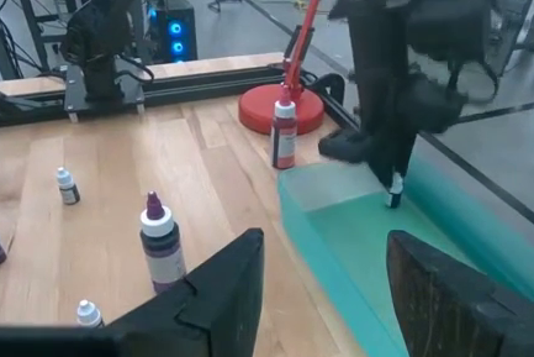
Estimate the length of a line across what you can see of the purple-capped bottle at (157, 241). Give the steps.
True span ≈ 3.2 cm
Endpoints: (143, 245), (179, 237)
Apparent span = √((179 − 143)² + (245 − 237)²) = 37 px
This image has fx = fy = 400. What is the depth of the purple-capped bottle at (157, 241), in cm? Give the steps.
Depth = focal length × true span / apparent span = 400 × 3.2 / 37 = 34.6 cm
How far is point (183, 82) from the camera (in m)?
0.765
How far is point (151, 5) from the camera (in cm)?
256.2
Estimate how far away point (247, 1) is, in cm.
446.2
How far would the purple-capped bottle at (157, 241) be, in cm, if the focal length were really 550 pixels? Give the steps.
Depth = focal length × true span / apparent span = 550 × 3.2 / 37 = 47.6 cm
